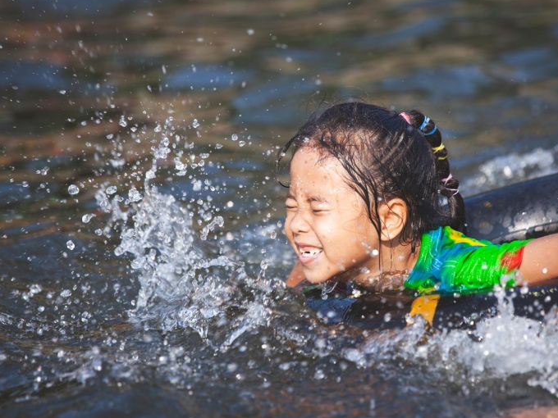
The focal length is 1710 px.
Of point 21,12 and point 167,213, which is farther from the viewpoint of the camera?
point 21,12

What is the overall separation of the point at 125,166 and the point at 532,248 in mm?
5068

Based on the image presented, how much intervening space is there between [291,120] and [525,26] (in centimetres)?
443

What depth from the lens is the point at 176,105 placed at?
13.5 m

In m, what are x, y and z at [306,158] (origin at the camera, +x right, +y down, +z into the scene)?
(0.11, -0.21, 6.98)

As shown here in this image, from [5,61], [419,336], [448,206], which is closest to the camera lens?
[419,336]

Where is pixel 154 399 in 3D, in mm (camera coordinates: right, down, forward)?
(-444, 682, 6116)

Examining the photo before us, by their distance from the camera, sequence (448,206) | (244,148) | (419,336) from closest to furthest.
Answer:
(419,336) → (448,206) → (244,148)

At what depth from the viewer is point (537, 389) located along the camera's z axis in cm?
605

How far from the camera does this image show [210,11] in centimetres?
1833

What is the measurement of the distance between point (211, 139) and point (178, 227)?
117 inches

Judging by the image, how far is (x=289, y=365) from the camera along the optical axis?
6.59 metres

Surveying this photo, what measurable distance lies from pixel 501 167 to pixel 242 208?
6.95ft

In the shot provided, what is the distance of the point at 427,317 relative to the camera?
6.35m

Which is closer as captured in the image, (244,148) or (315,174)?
(315,174)

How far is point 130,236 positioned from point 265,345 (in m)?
2.21

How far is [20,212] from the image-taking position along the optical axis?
10028mm

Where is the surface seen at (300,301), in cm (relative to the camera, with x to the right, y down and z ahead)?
(10, 41, 756)

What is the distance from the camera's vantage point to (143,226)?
910cm

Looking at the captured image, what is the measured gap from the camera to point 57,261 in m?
8.89

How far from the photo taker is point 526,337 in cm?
610

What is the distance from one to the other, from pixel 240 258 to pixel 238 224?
79 centimetres
